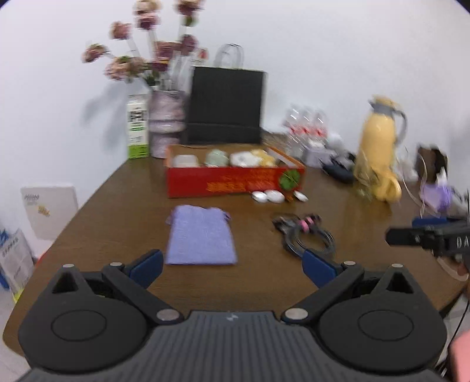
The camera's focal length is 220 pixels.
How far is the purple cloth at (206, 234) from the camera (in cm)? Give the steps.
Real span ≈ 9.9 cm
Edge pixels: (170, 234), (231, 235)
Span in pixels = √((231 − 170)² + (235 − 234)²) = 61 px
Depth = focal length × real span ÷ span in pixels = 220 × 9.9 ÷ 61 = 35.7 cm
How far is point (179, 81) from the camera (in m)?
0.71
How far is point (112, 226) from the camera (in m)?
0.35
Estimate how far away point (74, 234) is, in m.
0.31
